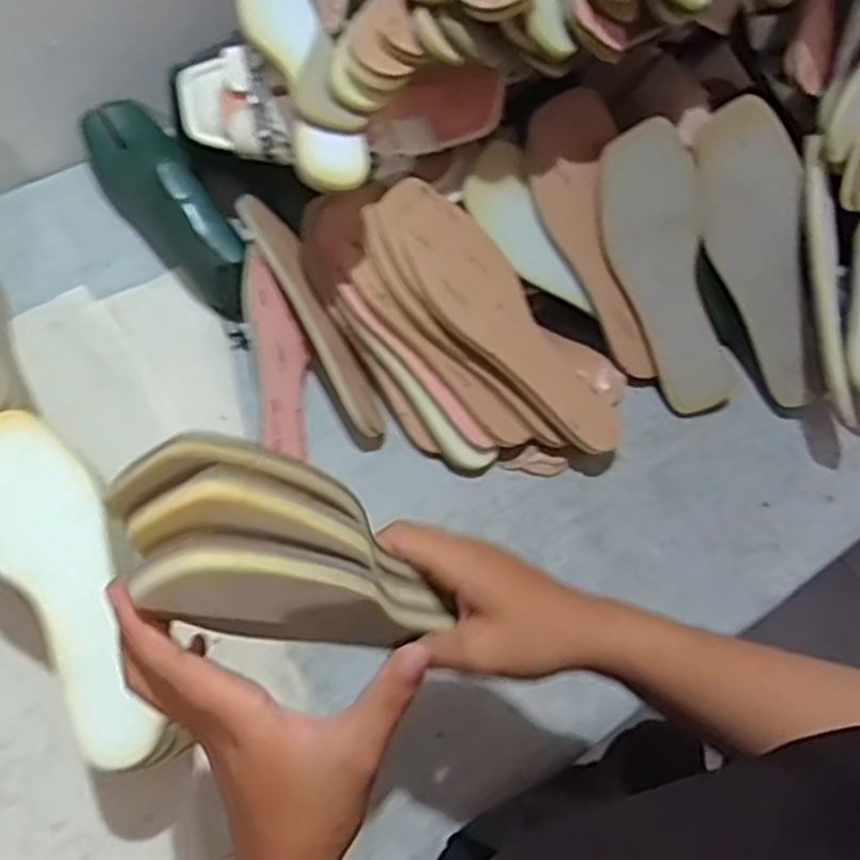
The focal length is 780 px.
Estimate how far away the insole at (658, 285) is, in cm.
65.0
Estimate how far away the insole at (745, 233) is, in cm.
66.5
